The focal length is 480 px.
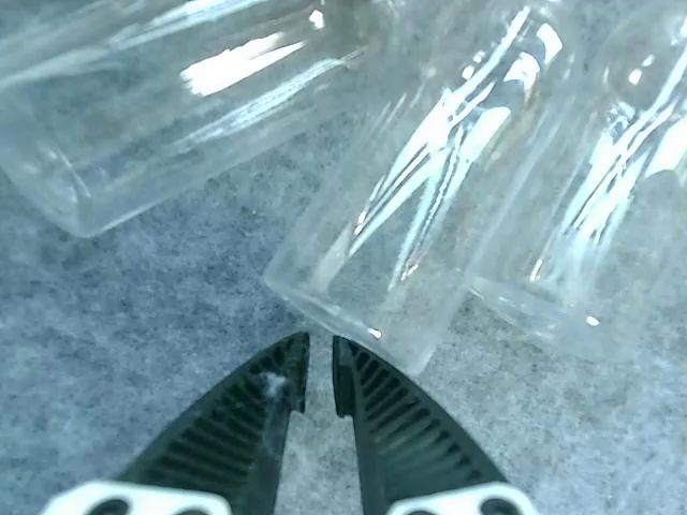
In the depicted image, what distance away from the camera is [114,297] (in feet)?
0.403

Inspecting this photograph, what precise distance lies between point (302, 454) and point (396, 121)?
9.4 cm

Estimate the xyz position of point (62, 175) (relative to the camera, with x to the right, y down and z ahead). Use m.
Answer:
(-0.075, -0.021, 0.124)

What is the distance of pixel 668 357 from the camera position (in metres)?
0.143

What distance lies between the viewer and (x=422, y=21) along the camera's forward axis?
14.1 cm

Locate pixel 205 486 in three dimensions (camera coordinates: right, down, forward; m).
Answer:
(-0.025, 0.038, 0.080)

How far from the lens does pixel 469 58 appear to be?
14.2 cm

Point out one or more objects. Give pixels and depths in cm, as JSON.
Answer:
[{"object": "bottle", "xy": [419, 214], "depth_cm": 13.6}]

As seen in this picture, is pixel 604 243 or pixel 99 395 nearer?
pixel 99 395

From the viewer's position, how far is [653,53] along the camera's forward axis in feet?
0.493

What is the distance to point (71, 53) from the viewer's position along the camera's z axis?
127 mm

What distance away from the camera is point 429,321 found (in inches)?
5.26

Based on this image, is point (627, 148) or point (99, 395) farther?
point (627, 148)

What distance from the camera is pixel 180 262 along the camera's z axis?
0.126 metres

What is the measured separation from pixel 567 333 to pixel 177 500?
0.362 ft

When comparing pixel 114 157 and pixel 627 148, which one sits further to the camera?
pixel 627 148

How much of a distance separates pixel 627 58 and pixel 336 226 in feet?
0.341

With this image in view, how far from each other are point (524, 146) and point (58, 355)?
0.137m
